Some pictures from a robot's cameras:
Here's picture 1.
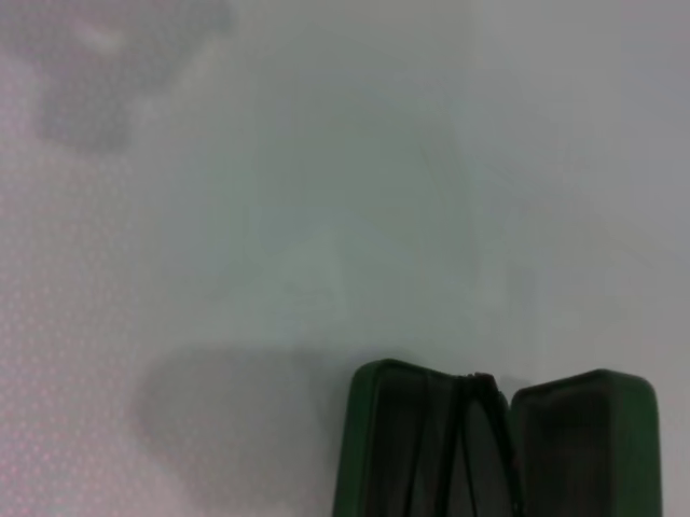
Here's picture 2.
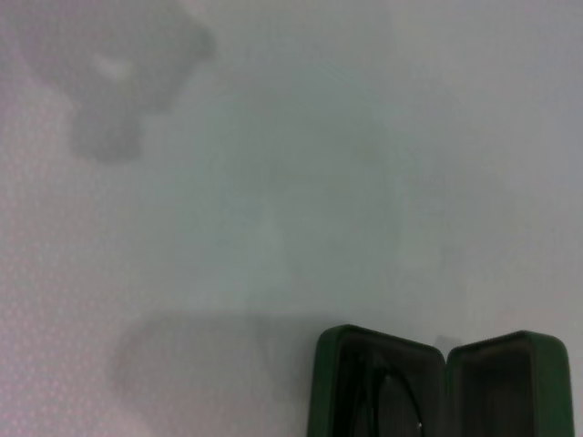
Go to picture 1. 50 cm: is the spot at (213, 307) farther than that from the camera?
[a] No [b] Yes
a

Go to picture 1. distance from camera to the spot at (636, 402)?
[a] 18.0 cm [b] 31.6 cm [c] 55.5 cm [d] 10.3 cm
a

